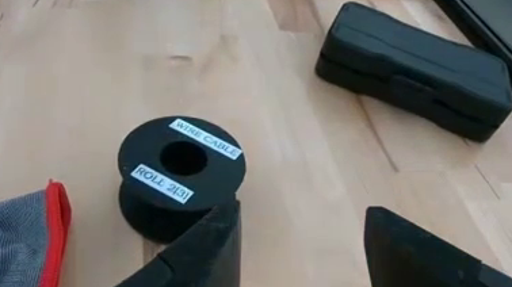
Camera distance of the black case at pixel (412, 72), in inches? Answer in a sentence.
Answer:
The camera sees the black case at pixel (412, 72) at a depth of 13.5 in.
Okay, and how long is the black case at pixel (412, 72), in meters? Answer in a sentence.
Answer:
The span of the black case at pixel (412, 72) along its longest direction is 0.154 m.
